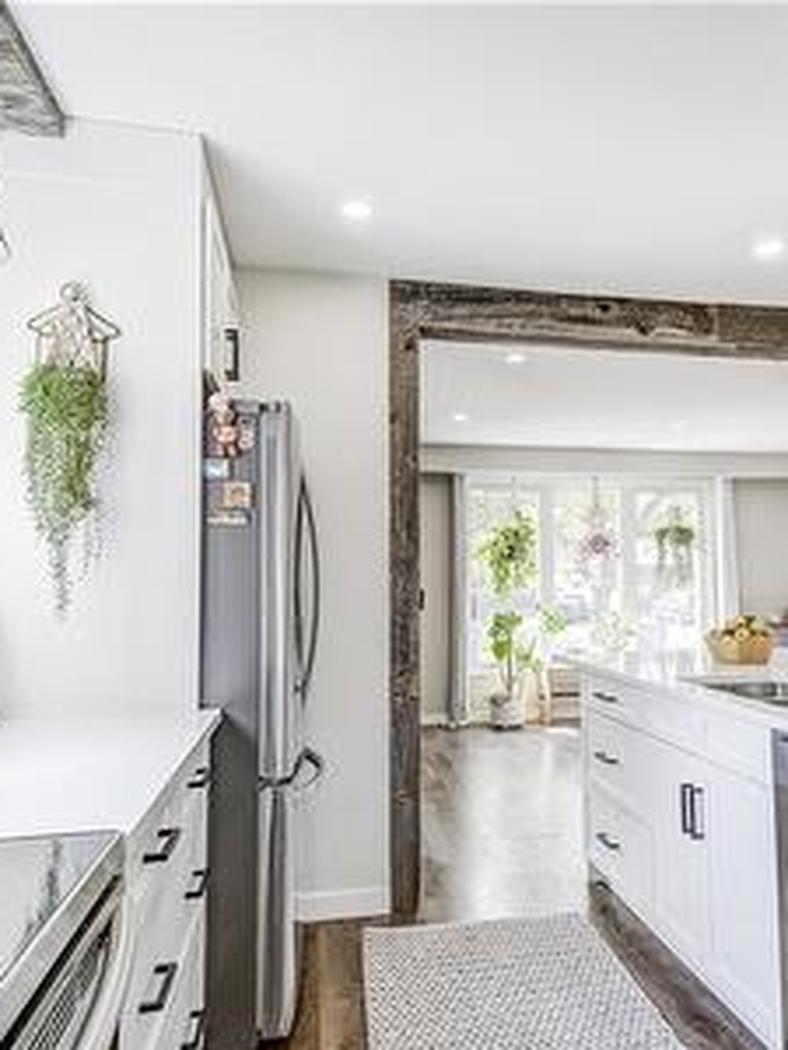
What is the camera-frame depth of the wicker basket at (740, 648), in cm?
327.5
